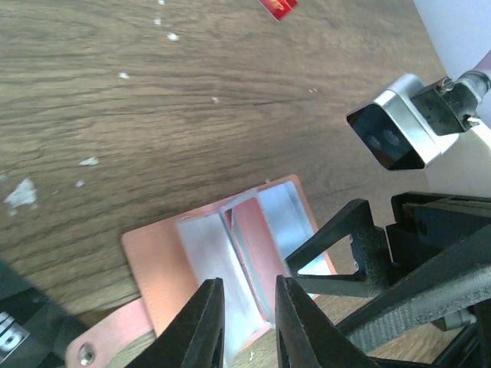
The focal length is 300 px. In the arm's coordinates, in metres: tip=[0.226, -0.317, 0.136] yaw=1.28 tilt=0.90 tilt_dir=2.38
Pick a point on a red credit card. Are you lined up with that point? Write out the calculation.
Red credit card: pixel (278, 13)
Going straight down, the gripper lands at: (159, 294)
Error right in the image ≈ 0.106 m
Error up in the image ≈ 0.299 m
Image right, in the arm's axes = (cos(yaw), sin(yaw)) = (cos(1.28), sin(1.28)) = (0.287, 0.958)
Image up, in the arm's axes = (-sin(yaw), cos(yaw)) = (-0.958, 0.287)
Move = error right × image right + error up × image up = 0.106 × (0.287, 0.958) + 0.299 × (-0.958, 0.287) = (-0.256, 0.187) m
Goal = tip + move = (0.226, -0.317) + (-0.256, 0.187) = (-0.030, -0.130) m
Length of the move = √((-0.256)² + 0.187²) = 0.317 m
Lined up (within 0.02 m)? 0.317 ≥ 0.02, so no
